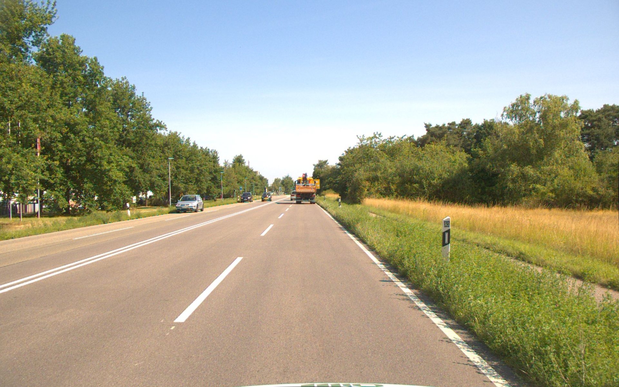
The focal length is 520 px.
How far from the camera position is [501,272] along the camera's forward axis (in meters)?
7.79

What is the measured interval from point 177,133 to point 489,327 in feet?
252

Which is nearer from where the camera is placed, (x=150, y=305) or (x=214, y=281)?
(x=150, y=305)

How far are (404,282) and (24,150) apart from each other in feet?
98.4

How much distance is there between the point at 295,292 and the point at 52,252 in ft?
29.6

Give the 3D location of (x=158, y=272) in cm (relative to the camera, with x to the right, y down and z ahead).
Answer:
(-295, 148, 984)

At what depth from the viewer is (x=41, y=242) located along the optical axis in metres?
17.9

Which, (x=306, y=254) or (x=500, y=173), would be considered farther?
(x=500, y=173)

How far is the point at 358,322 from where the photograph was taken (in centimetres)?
622

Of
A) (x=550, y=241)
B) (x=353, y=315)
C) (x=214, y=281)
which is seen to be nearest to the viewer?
(x=353, y=315)

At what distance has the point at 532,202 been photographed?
45.6 meters

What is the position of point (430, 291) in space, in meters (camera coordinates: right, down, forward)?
(1.76, 1.46, 7.89)

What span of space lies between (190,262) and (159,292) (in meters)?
3.30

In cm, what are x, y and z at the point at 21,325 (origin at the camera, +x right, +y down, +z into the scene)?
(-336, 147, 596)

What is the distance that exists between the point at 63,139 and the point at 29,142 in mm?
10334

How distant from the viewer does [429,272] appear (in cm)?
839

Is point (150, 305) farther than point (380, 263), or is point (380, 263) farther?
point (380, 263)

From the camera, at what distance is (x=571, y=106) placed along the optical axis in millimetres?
49134

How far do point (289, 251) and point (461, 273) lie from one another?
6907 mm

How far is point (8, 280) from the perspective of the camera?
9107 mm

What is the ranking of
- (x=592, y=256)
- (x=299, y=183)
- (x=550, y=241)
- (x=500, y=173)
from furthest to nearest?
1. (x=299, y=183)
2. (x=500, y=173)
3. (x=550, y=241)
4. (x=592, y=256)

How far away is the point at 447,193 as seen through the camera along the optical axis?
174 ft

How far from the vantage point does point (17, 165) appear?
28.3 m
